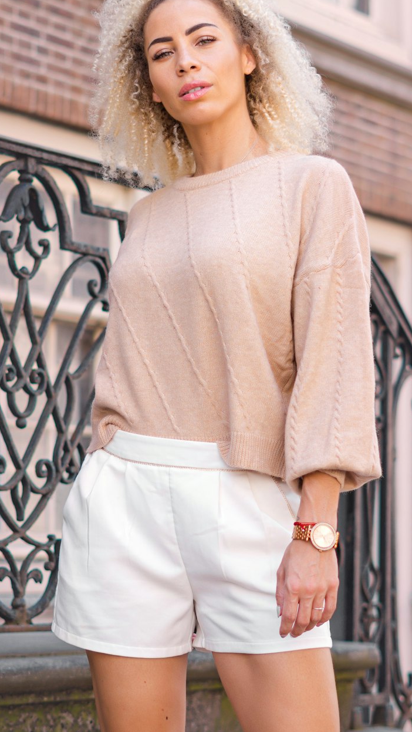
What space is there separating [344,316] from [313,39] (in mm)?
5553

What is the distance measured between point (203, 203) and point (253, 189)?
0.36 feet

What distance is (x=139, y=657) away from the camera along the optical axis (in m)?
2.25

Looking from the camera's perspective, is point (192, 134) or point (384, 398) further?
point (384, 398)

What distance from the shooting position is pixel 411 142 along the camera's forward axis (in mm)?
8252

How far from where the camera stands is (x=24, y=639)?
11.1 ft

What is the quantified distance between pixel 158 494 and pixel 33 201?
141 centimetres

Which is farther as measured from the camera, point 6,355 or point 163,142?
point 6,355

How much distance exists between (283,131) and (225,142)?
155 millimetres

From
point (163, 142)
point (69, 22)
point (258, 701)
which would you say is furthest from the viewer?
point (69, 22)

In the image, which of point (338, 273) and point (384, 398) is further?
point (384, 398)

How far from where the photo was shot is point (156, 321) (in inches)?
93.0

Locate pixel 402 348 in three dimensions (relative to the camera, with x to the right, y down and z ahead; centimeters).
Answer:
(66, -6, 438)

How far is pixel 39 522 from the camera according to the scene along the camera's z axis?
6208mm

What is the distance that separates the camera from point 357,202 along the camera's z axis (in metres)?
2.34

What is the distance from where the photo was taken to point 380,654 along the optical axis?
13.3 feet

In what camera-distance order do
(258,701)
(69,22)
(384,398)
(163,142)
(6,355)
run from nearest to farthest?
(258,701) → (163,142) → (6,355) → (384,398) → (69,22)

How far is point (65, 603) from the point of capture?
234 centimetres

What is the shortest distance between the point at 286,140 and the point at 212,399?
1.89ft

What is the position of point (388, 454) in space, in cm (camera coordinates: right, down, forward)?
(59, 29, 424)

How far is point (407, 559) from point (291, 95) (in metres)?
5.94

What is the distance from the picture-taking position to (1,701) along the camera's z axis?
294 centimetres

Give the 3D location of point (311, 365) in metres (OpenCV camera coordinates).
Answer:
(0.18, 0.00, 2.20)
